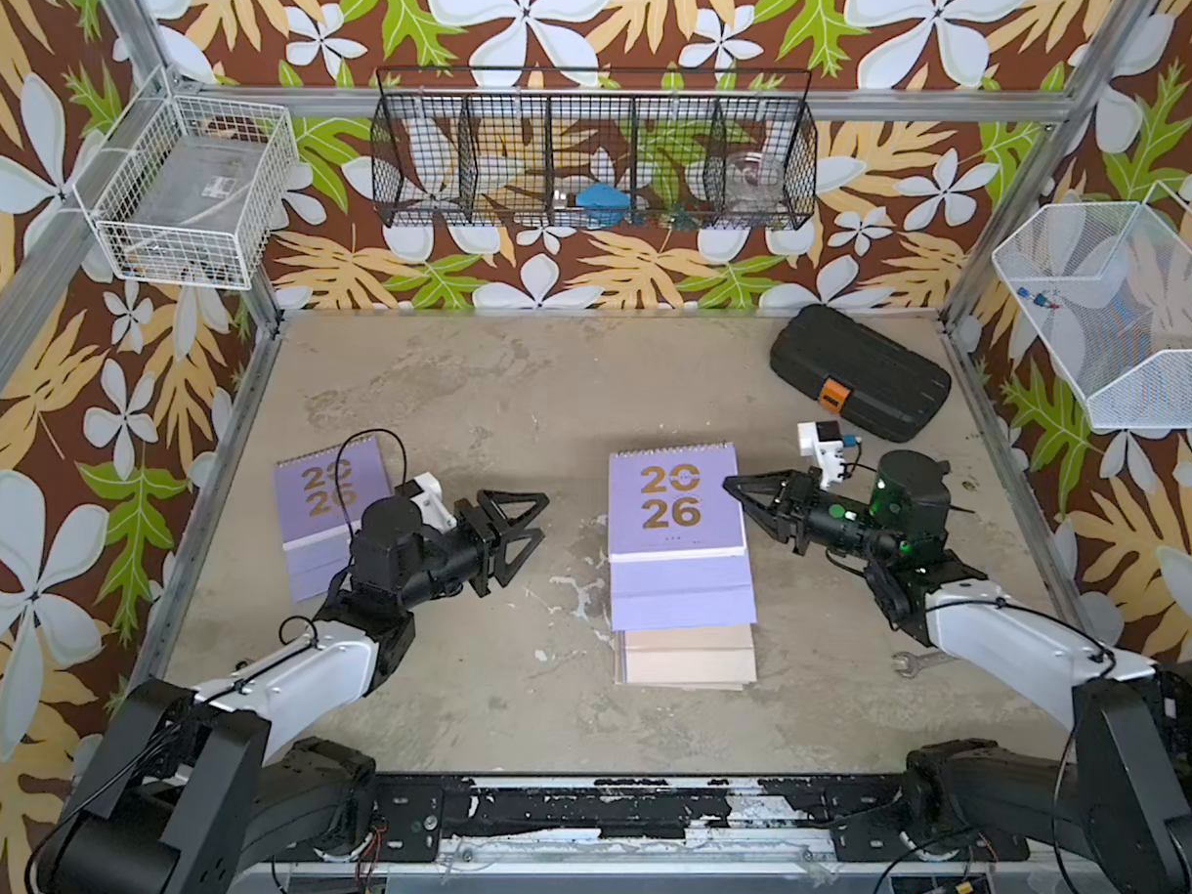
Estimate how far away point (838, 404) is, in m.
1.072
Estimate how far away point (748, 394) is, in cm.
113.0
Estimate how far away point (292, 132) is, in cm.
95.2
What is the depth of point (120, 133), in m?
0.854
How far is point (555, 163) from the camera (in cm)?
100.8
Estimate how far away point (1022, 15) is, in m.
0.883
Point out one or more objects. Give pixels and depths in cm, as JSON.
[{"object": "black tool case orange latch", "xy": [884, 387], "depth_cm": 106.1}, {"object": "blue object in basket", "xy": [606, 206], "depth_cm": 95.6}, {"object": "black base rail", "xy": [865, 818], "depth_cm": 75.6}, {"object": "black wire basket back", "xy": [470, 148], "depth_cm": 98.8}]
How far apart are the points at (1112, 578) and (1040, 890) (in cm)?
38.1
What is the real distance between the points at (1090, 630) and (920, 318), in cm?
54.8
